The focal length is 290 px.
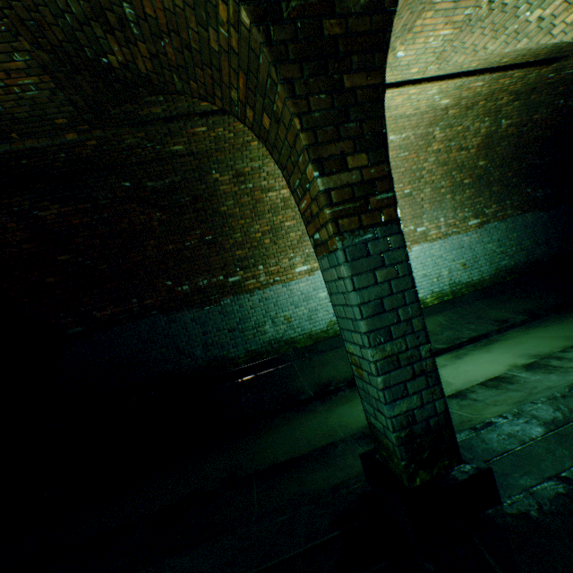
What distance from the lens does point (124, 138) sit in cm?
395

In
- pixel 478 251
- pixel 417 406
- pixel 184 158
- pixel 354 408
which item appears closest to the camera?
pixel 417 406

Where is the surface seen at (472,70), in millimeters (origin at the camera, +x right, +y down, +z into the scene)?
(3154, -3670, 4863)

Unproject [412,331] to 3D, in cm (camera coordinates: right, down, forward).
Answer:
(82, 29, 186)

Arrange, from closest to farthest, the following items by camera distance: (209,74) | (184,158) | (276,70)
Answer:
(276,70)
(209,74)
(184,158)

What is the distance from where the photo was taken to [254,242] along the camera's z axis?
6.58 metres

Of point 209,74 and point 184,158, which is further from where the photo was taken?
point 184,158

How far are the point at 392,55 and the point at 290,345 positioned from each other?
18.2ft

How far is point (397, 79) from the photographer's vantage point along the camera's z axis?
178 inches

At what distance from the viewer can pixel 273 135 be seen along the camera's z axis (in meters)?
2.09

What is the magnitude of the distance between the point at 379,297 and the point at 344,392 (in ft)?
13.1

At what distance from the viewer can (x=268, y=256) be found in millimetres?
6707

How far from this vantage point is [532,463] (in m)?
2.02

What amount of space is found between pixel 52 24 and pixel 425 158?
23.0 feet

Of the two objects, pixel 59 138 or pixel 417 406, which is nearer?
pixel 417 406

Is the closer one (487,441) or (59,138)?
(487,441)

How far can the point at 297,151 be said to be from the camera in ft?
6.06

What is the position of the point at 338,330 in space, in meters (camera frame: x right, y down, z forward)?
(1.28, 1.08, 6.99)

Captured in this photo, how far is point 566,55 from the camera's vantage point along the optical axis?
5.20 meters

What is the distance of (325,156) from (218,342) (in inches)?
214

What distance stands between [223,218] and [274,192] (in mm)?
1239

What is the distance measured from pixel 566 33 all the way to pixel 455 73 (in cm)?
140

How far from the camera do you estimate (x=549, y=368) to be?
12.6 feet
